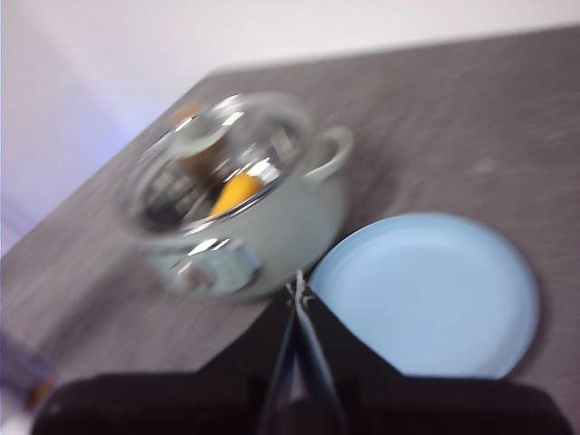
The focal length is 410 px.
the plate at column 435, row 294 depth - 38.0 cm
the steamer at column 273, row 227 observed depth - 38.6 cm
point-to-point distance the steamer at column 273, row 227–the plate at column 435, row 294 - 16.3 cm
